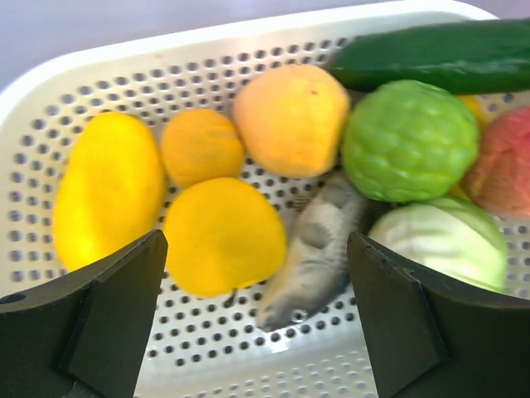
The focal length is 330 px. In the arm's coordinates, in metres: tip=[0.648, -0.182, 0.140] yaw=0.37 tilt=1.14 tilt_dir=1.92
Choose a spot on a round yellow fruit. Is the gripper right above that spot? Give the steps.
Round yellow fruit: at (224, 231)
Spot straight below the gripper: (255, 250)
Offset right in the image ~ -0.018 m
Offset up in the image ~ 0.010 m
Image right, in the arm's axes = (cos(yaw), sin(yaw)) = (cos(0.37), sin(0.37)) = (0.932, 0.362)
Image up, in the arm's axes = (-sin(yaw), cos(yaw)) = (-0.362, 0.932)
Move = offset right * image right + offset up * image up = -0.018 * (0.932, 0.362) + 0.010 * (-0.362, 0.932) = (-0.020, 0.003) m
Target = tip + move = (0.648, -0.182) + (-0.020, 0.003) = (0.628, -0.179) m
Distance to move = sqrt((-0.020)**2 + 0.003**2) = 0.02022 m
Lined up (within 0.02 m)? 0.02022 >= 0.02, so no
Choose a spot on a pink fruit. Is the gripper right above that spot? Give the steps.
Pink fruit: at (495, 182)
Spot straight below the gripper: (255, 250)
Offset right in the image ~ 0.135 m
Offset up in the image ~ 0.036 m
Image right, in the arm's axes = (cos(yaw), sin(yaw)) = (cos(0.37), sin(0.37)) = (0.932, 0.362)
Image up, in the arm's axes = (-sin(yaw), cos(yaw)) = (-0.362, 0.932)
Move = offset right * image right + offset up * image up = 0.135 * (0.932, 0.362) + 0.036 * (-0.362, 0.932) = (0.113, 0.082) m
Target = tip + move = (0.648, -0.182) + (0.113, 0.082) = (0.761, -0.100) m
Distance to move = sqrt(0.113**2 + 0.082**2) = 0.140 m
Lined up (within 0.02 m)? 0.140 >= 0.02, so no
